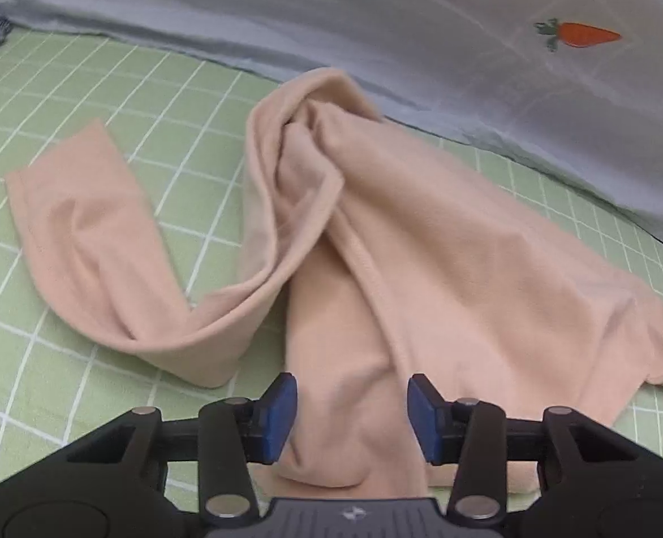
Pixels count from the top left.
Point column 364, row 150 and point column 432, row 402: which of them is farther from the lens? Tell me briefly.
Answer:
That would be point column 364, row 150.
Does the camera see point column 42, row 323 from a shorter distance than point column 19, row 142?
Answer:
Yes
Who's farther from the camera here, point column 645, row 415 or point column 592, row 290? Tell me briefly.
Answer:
Point column 645, row 415, it's more distant.
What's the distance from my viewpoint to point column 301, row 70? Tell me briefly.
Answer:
Depth: 36.6 cm.
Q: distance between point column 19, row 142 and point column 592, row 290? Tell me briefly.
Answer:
Looks like 41.7 cm.
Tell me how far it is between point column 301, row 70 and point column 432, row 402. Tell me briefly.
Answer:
It's about 34.4 cm.
